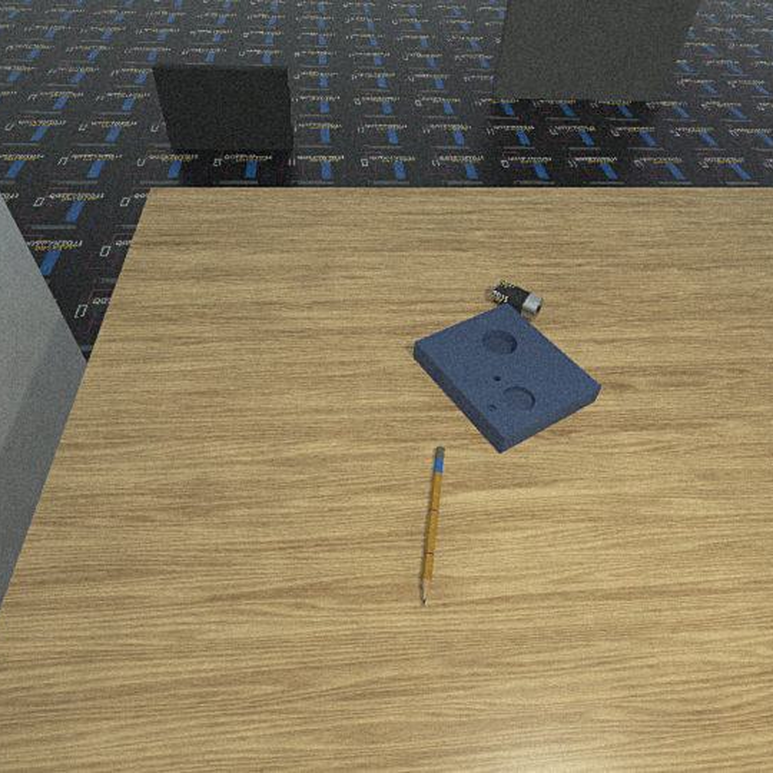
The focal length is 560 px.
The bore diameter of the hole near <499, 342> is 4cm.
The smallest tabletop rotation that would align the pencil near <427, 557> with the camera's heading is 5 deg.
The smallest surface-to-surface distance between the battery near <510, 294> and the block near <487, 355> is 1cm.
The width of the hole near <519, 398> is 3cm.
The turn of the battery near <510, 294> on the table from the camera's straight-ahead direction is 58 deg.
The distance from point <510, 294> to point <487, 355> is 10cm.
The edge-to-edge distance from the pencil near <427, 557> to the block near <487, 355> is 4cm.
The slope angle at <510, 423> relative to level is 0 deg.
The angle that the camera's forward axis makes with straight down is 41 deg.
